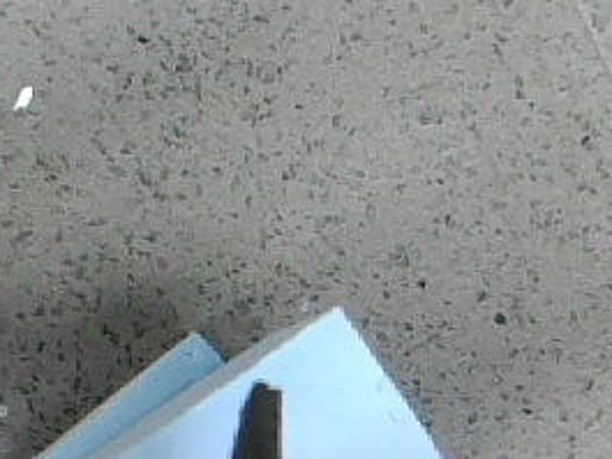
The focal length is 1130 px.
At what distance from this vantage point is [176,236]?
0.934 feet

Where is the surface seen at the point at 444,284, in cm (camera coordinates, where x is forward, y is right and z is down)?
(30.1, 3.6, 1.5)

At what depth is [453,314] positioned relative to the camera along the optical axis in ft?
0.983

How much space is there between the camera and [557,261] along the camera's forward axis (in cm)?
31.0

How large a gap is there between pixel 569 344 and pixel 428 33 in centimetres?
9.2

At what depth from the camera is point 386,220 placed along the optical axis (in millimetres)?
300

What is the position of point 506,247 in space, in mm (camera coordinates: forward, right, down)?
(307, 53, 5)

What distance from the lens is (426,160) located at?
30.7 centimetres

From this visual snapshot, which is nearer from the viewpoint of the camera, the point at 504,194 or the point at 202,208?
the point at 202,208

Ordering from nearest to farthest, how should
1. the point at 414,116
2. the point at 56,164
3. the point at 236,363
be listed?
the point at 236,363 → the point at 56,164 → the point at 414,116

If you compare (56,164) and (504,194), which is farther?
(504,194)

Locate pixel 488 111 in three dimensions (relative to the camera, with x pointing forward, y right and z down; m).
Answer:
(0.314, 0.049, -0.032)

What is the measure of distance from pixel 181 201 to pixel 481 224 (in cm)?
8.1

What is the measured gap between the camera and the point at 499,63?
1.042 ft

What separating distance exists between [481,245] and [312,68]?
65 millimetres

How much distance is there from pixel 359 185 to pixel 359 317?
0.115ft

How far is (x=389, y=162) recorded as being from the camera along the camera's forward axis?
30.4 cm

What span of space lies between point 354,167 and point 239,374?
14.2 centimetres

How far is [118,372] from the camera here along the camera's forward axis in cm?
27.3

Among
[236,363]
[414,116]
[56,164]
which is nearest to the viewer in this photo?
[236,363]

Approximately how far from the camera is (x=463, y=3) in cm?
31.9

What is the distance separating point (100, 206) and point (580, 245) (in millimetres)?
130
